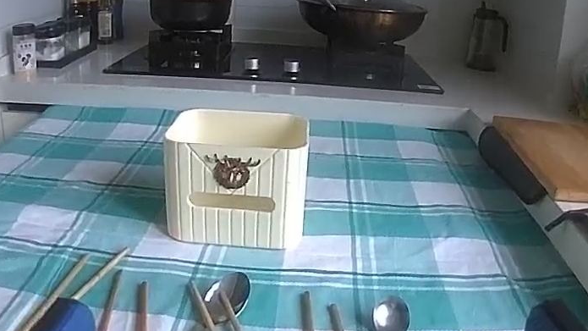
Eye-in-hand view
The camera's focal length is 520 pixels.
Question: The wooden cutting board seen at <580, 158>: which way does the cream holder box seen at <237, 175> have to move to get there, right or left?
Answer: right

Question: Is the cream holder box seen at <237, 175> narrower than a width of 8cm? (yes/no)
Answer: no

